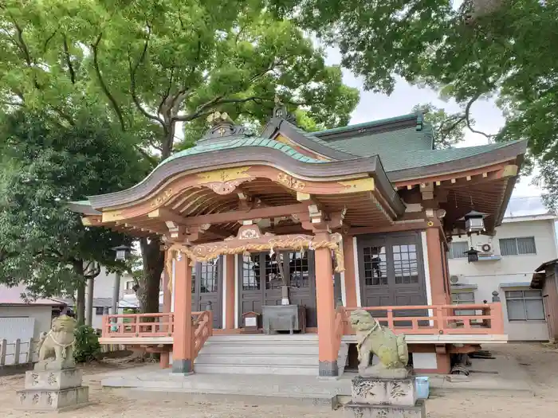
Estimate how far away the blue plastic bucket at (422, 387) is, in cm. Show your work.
Edges: (422, 376), (422, 399)
Real size ≈ 36.5 cm
Size in the image = 399 − 376 = 23 px
Focal length ≈ 440 px
Distance = focal length × real size / size in the image = 440 × 36.5 / 23 = 698.3 cm
